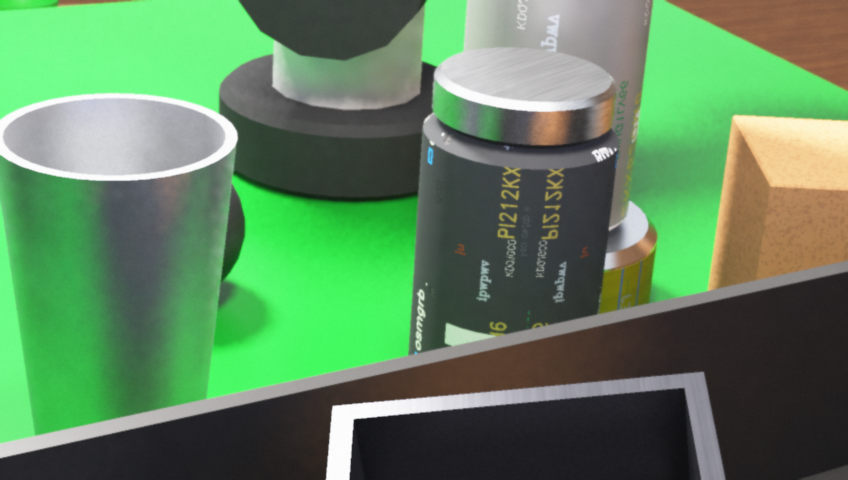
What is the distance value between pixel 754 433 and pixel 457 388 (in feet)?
0.38

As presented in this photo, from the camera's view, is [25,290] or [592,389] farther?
[25,290]

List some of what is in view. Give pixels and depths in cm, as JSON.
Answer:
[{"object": "cup", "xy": [115, 251], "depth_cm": 44.8}]

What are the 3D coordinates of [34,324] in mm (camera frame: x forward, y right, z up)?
(468, -109, -24)

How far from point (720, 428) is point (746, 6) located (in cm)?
322.1

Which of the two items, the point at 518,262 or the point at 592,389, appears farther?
the point at 518,262

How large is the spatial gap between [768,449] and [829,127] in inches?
6.03

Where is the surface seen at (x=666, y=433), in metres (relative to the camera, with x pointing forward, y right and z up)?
(0.390, 0.057, -0.045)

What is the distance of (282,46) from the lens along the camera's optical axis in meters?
0.73

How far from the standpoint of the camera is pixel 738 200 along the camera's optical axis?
0.61 meters

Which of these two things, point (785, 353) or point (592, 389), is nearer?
point (592, 389)

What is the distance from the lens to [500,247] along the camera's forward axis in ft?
1.71

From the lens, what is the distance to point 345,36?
0.69 meters

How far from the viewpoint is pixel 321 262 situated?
66.2 centimetres

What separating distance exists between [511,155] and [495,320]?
5.5cm

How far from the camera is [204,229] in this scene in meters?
0.46

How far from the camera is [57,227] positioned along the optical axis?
1.464 ft

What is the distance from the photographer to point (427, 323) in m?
0.55
